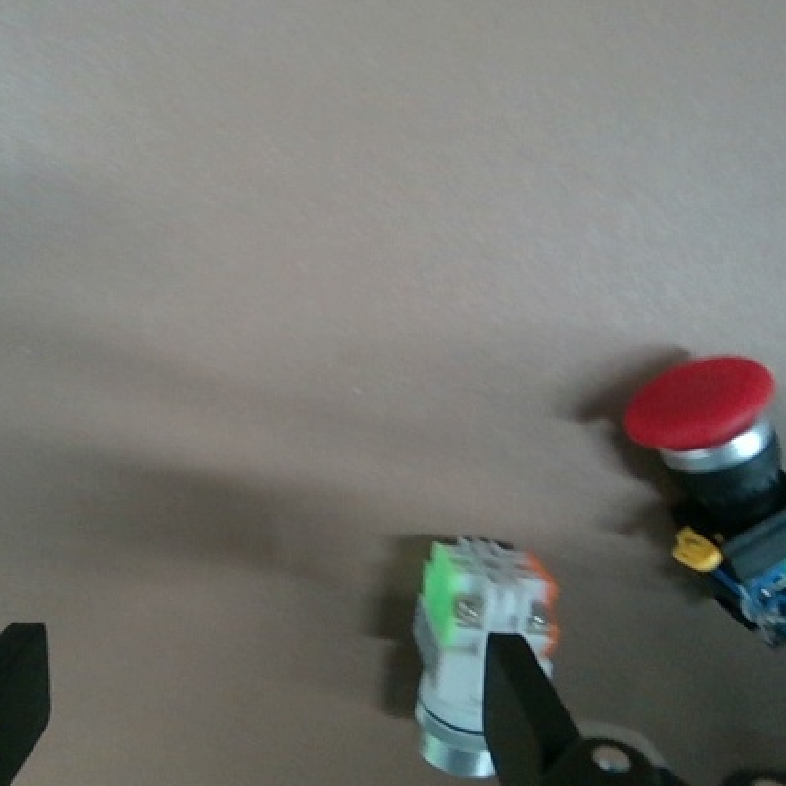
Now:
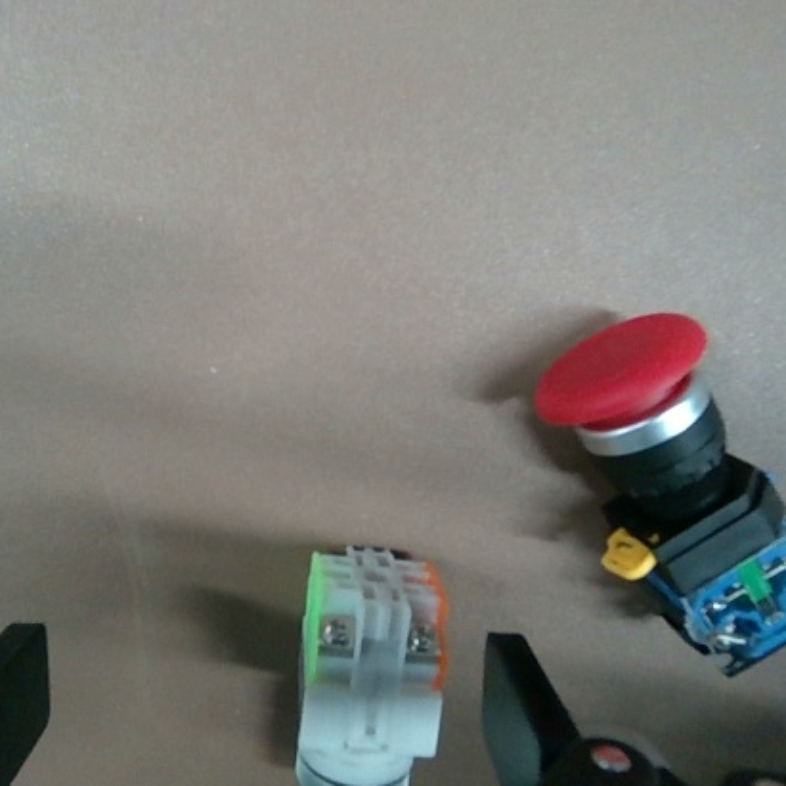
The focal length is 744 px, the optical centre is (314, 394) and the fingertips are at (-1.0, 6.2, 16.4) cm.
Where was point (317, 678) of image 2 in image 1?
[450, 644]
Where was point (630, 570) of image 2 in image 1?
[699, 563]
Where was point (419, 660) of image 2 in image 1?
[534, 633]
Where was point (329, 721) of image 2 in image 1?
[457, 679]
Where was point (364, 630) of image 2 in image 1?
[494, 607]
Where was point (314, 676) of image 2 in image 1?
[448, 642]
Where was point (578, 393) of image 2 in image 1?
[663, 421]
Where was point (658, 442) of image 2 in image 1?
[731, 465]
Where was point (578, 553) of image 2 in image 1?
[649, 546]
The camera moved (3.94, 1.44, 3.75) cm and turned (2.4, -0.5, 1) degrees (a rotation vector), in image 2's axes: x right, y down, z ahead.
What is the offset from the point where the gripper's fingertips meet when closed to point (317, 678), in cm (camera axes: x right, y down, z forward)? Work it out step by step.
In image 1: (450, 644)
Lens distortion: small
Corrected for the turn = (450, 644) rotated by (-2.4, 0.5, -1) degrees = (464, 677)
Disparity in x = 464 - 317 = 147 px
Pixels from centre = 464 - 314 = 150 px
Depth = (focal length * move right - pixels from centre * move ahead) / disparity = (744 * 3.94 - 150 * 3.75) / 147 = (2931.36 - 562.5) / 147 = 2368.86 / 147 = 16.1 cm
Right of the camera = (x - centre x) * depth / focal length = (317 - 314) * 16.1 / 744 = 0.1 cm
Down from the camera = (y - centre y) * depth / focal length = (678 - 394) * 16.1 / 744 = 6.1 cm
Offset = (right, down, depth) - fingertips = (0.1, 6.1, 16.1) - (-1.0, 6.2, 16.4) = (1.1, -0.1, -0.3) cm
Between the fingers? yes
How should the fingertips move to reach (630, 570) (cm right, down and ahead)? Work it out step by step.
In image 1: (699, 563)
Lens distortion: small
Corrected for the turn = (699, 563) rotated by (-2.4, 0.5, -1) degrees = (715, 590)
Disparity in x = 715 - 630 = 85 px
Pixels from centre = 715 - 314 = 401 px
Depth = (focal length * move right - pixels from centre * move ahead) / disparity = (744 * 3.94 - 401 * 3.75) / 85 = (2931.36 - 1503.75) / 85 = 1427.61 / 85 = 16.8 cm
Right of the camera = (x - centre x) * depth / focal length = (630 - 314) * 16.8 / 744 = 7.1 cm
Down from the camera = (y - centre y) * depth / focal length = (570 - 394) * 16.8 / 744 = 4.0 cm
Offset = (right, down, depth) - fingertips = (7.1, 4.0, 16.8) - (-1.0, 6.2, 16.4) = (8.1, -2.2, 0.4) cm
Between the fingers? no
